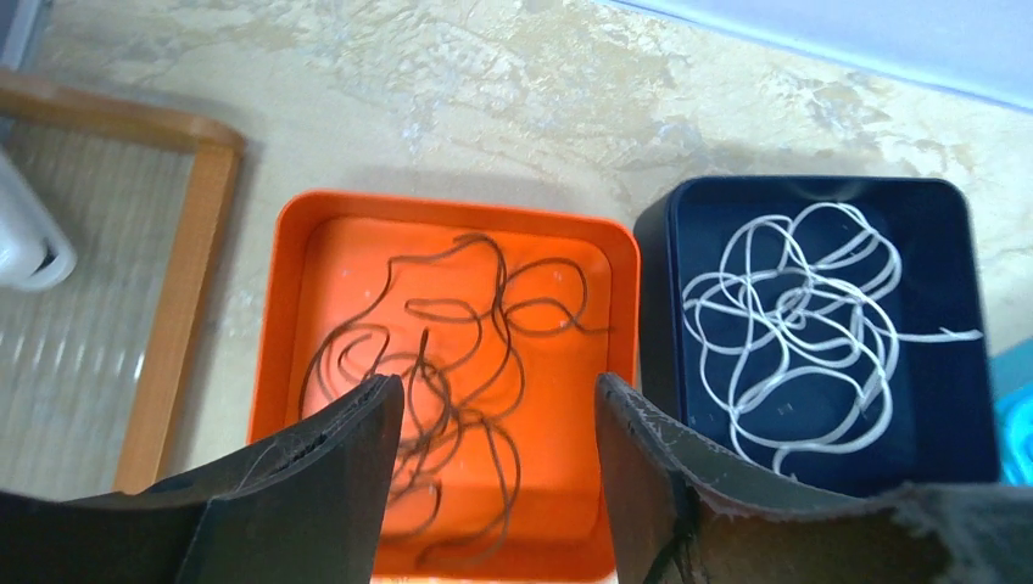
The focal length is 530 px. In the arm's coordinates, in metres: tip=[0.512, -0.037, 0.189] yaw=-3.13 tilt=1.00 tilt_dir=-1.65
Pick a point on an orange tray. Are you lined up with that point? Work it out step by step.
Orange tray: at (342, 230)
Where the gripper would land if it went straight down: (471, 385)
Offset right in the picture: about -0.077 m
Offset up in the picture: about 0.090 m
Picture right, in the arm's axes = (cos(yaw), sin(yaw)) = (cos(-3.13), sin(-3.13)) = (-1.000, -0.012)
Picture up, in the arm's axes = (-sin(yaw), cos(yaw)) = (0.012, -1.000)
Move = offset right * picture right + offset up * picture up = -0.077 * (-1.000, -0.012) + 0.090 * (0.012, -1.000) = (0.078, -0.089) m
Goal = tip + move = (0.512, -0.037) + (0.078, -0.089) = (0.590, -0.126) m
Length of the move = sqrt(0.078^2 + (-0.089)^2) = 0.118 m
Lined up (within 0.02 m)? 0.118 >= 0.02, so no
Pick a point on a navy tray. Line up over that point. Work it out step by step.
Navy tray: at (937, 447)
Where the gripper would land if it went straight down: (471, 385)
Offset right in the picture: about 0.288 m
Offset up in the picture: about -0.037 m
Picture right, in the arm's axes = (cos(yaw), sin(yaw)) = (cos(-3.13), sin(-3.13)) = (-1.000, -0.012)
Picture up, in the arm's axes = (-sin(yaw), cos(yaw)) = (0.012, -1.000)
Move = offset right * picture right + offset up * picture up = 0.288 * (-1.000, -0.012) + (-0.037) * (0.012, -1.000) = (-0.288, 0.034) m
Goal = tip + move = (0.512, -0.037) + (-0.288, 0.034) = (0.224, -0.003) m
Length of the move = sqrt((-0.288)^2 + 0.034^2) = 0.290 m
Lined up before moving (within 0.02 m)? 0.290 >= 0.02, so no
